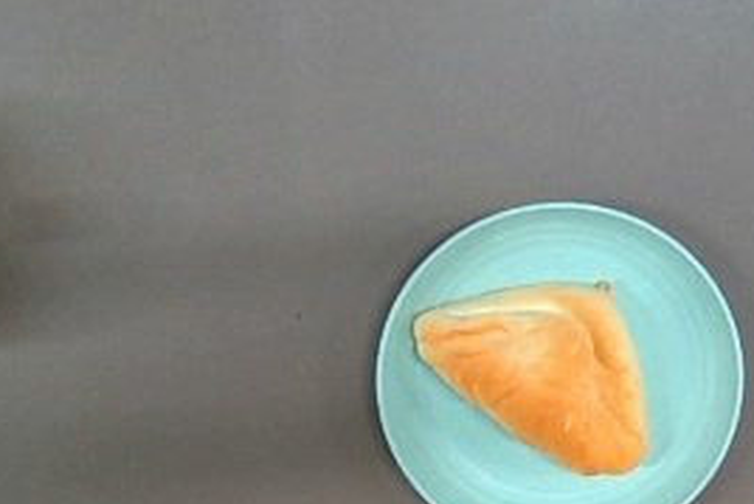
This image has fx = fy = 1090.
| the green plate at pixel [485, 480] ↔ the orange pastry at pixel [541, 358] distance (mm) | 91 |
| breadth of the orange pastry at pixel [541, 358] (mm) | 91 |
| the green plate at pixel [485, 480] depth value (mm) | 615 |
